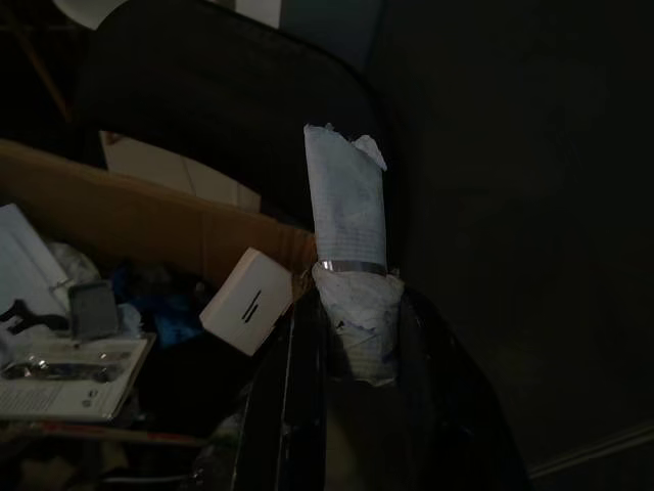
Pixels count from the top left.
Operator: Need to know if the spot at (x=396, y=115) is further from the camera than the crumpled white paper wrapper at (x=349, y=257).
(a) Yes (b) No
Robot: a
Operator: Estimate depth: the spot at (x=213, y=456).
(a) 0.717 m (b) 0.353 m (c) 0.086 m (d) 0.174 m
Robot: b
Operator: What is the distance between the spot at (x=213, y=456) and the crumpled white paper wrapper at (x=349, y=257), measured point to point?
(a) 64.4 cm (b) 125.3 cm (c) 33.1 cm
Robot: c
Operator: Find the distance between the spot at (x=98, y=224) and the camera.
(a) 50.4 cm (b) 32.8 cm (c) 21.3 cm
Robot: a
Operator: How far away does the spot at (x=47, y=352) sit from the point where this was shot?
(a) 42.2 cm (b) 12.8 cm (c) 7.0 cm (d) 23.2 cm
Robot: a
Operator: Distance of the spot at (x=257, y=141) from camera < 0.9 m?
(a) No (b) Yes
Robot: b
